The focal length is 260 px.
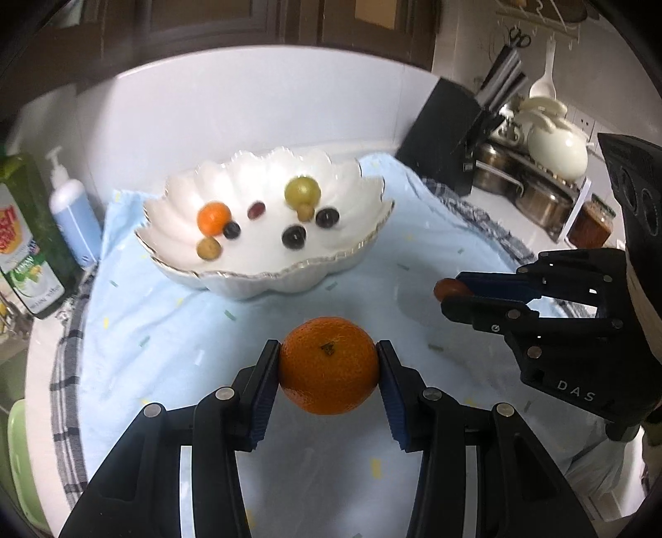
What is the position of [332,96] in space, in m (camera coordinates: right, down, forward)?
(0.008, -0.327, 0.363)

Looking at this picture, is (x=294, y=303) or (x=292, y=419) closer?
(x=292, y=419)

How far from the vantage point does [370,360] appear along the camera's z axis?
10.3cm

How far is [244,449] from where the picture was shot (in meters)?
0.064

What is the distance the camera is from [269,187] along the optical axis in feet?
1.165

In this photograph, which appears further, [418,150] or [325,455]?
[418,150]

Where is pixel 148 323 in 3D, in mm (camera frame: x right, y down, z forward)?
(-175, 41, 201)

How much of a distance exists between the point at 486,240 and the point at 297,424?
343mm

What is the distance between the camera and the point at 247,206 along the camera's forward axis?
340 millimetres

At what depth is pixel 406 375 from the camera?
8.9 cm

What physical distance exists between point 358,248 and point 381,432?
0.465 feet

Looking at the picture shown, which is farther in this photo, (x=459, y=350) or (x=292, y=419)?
(x=459, y=350)

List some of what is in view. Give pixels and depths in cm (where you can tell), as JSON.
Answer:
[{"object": "white scalloped bowl", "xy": [290, 277], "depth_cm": 18.3}, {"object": "black knife block", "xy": [447, 133], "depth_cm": 37.0}, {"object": "light blue cloth", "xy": [166, 331], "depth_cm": 19.8}, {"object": "blue pump bottle", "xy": [73, 207]}, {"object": "green grape", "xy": [302, 190], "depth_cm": 31.1}, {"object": "green dish soap bottle", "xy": [25, 236]}]

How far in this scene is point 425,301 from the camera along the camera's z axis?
9.70 inches

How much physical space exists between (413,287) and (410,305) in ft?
0.090

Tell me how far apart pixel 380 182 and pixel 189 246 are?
23.8cm

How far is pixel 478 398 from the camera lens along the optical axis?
0.173 m

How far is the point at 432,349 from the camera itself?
20.7 cm
